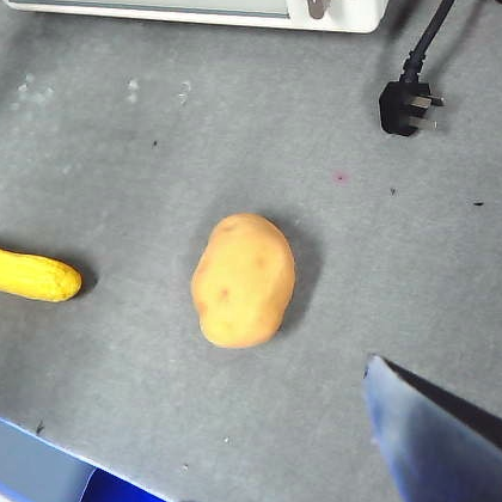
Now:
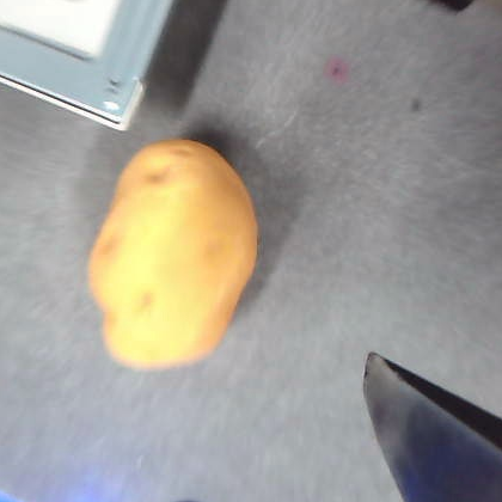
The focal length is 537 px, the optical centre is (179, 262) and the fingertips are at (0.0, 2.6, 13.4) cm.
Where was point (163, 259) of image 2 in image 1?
[233, 267]
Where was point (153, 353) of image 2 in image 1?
[230, 327]
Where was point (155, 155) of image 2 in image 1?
[229, 220]
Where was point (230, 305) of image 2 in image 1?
[278, 303]
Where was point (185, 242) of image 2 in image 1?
[245, 256]
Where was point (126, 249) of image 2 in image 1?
[212, 265]
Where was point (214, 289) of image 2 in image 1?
[264, 285]
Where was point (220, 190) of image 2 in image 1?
[267, 232]
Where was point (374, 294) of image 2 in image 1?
[382, 307]
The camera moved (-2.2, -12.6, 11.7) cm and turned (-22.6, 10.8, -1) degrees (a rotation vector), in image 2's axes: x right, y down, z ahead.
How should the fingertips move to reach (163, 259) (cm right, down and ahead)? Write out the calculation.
Match in image 1: (233, 267)
Lens distortion: small
Corrected for the turn = (233, 267) rotated by (22.6, -10.8, 1) degrees = (132, 44)
Shift in y = 44 − 259 = -215 px
Pixels from centre = 44 − 262 = -218 px
Depth = (focal length × move down − pixels from centre × move ahead) ÷ shift = (537 × (-12.6) − (-218) × 11.7) ÷ (-215) = (-6766.2 − (-2550.6)) ÷ (-215) = -4215.6 ÷ (-215) = 19.6 cm
Right of the camera = (x − centre x) × depth ÷ focal length = (163 − 179) × 19.6 ÷ 537 = -0.6 cm
Down from the camera = (y − centre y) × depth ÷ focal length = (259 − 262) × 19.6 ÷ 537 = -0.1 cm
Offset = (right, down, depth) − fingertips = (-0.6, -0.1, 19.6) − (0.0, 2.6, 13.4) = (-0.6, -2.7, 6.2) cm
Would closing now pinch that exact spot? no
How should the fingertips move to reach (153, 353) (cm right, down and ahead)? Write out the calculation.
Match in image 1: (230, 327)
Lens distortion: small
Corrected for the turn = (230, 327) rotated by (22.6, -10.8, 1) degrees = (128, 110)
Shift in y = 110 − 353 = -243 px
Pixels from centre = 110 − 262 = -152 px
Depth = (focal length × move down − pixels from centre × move ahead) ÷ shift = (537 × (-12.6) − (-152) × 11.7) ÷ (-243) = (-6766.2 − (-1778.4)) ÷ (-243) = -4987.8 ÷ (-243) = 20.5 cm
Right of the camera = (x − centre x) × depth ÷ focal length = (153 − 179) × 20.5 ÷ 537 = -1.0 cm
Down from the camera = (y − centre y) × depth ÷ focal length = (353 − 262) × 20.5 ÷ 537 = 3.5 cm
Offset = (right, down, depth) − fingertips = (-1.0, 3.5, 20.5) − (0.0, 2.6, 13.4) = (-1.0, 0.9, 7.1) cm
Would closing now pinch that exact spot? no
